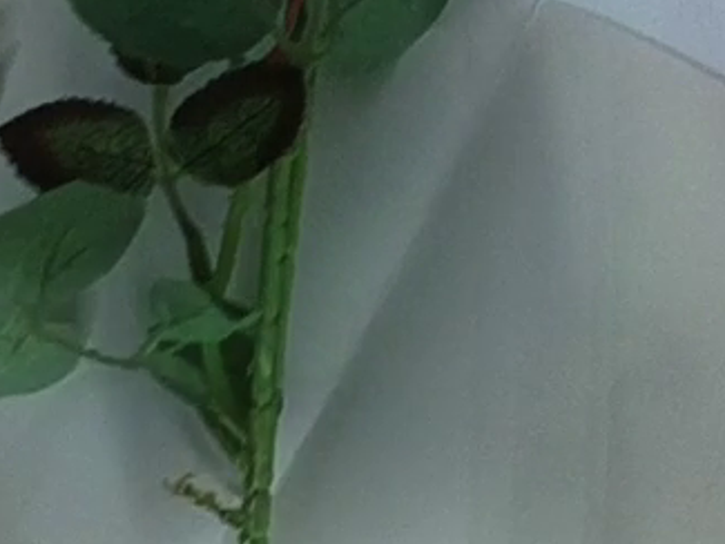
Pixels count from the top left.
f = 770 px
> How far is the loose stem near x=257, y=540 from where the picture was taken?
15.6 cm
> Depth estimate for the surface at x=99, y=297, please.
16.2 cm
> I need the actual distance from the loose stem near x=257, y=540 to the surface at x=574, y=181, not the on-screen one.
9.8 cm
